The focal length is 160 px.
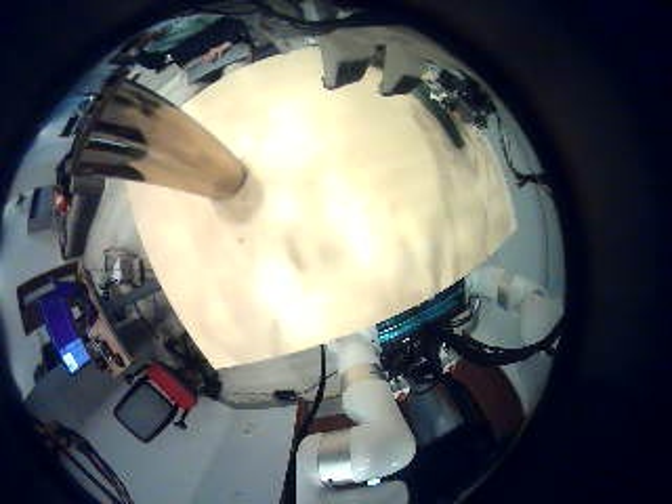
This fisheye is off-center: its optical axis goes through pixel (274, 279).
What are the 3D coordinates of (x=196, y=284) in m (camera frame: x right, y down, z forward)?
(-0.203, 0.013, 0.365)

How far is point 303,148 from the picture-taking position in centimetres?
24.2

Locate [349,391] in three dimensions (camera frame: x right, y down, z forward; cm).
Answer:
(12.7, 19.9, 22.5)

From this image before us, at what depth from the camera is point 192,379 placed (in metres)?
1.184

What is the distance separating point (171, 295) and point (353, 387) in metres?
0.490

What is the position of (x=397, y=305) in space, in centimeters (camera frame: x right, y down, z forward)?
(26.3, 5.7, 28.8)

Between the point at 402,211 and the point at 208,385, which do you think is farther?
the point at 208,385

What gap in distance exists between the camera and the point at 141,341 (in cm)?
143.3

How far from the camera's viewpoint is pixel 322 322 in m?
0.332

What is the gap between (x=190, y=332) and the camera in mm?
419

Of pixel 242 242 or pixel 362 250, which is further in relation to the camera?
pixel 242 242

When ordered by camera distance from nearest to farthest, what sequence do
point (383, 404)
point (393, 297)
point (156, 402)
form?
point (383, 404) < point (393, 297) < point (156, 402)

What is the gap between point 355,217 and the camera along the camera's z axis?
26.3 cm

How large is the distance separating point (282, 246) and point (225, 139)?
0.898 ft

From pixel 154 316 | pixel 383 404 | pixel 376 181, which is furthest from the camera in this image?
pixel 154 316

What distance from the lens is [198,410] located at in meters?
1.344

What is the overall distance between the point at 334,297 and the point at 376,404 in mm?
211

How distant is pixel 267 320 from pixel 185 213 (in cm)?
31.9

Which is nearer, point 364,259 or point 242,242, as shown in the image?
point 364,259

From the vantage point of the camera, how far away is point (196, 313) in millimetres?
391

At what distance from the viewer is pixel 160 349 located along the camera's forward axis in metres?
1.590

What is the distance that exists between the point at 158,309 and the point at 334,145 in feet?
6.231

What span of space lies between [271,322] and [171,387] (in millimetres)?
1316
